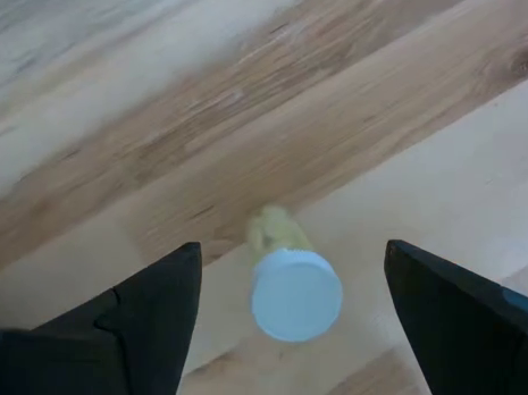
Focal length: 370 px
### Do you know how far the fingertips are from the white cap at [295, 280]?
~8 mm

